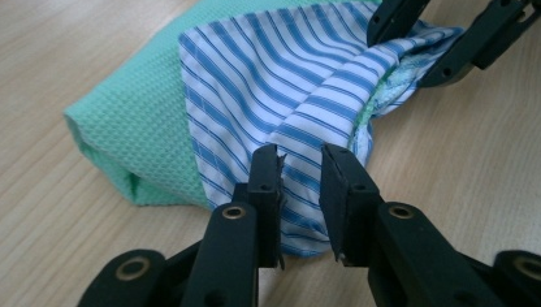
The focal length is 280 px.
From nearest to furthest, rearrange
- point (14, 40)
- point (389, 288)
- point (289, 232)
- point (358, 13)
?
point (389, 288), point (289, 232), point (358, 13), point (14, 40)

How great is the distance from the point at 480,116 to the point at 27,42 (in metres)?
0.28

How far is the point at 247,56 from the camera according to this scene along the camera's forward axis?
0.473 feet

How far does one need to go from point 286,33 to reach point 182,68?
6.5cm

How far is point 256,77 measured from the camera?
0.463 feet

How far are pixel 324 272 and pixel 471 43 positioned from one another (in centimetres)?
11.0

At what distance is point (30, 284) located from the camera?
11.7 cm

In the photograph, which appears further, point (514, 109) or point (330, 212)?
point (514, 109)

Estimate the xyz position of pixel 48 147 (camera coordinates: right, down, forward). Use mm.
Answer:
(-118, -3, 149)

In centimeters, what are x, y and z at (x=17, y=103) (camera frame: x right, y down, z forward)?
(-14.9, -2.9, 16.5)

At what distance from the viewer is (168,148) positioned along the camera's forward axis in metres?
0.12

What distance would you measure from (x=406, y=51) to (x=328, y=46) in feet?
0.14

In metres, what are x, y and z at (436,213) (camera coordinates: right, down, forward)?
(0.072, 0.026, 0.121)

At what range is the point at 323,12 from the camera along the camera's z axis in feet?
0.53

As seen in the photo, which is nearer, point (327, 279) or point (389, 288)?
point (389, 288)

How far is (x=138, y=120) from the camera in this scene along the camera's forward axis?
116 millimetres

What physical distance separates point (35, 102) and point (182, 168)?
116mm

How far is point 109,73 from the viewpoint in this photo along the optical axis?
171 mm

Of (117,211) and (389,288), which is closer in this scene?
(389,288)

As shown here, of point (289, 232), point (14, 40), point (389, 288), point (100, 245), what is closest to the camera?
point (389, 288)

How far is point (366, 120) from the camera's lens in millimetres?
130

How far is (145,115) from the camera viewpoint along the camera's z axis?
11.7cm

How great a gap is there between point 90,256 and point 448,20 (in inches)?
9.19
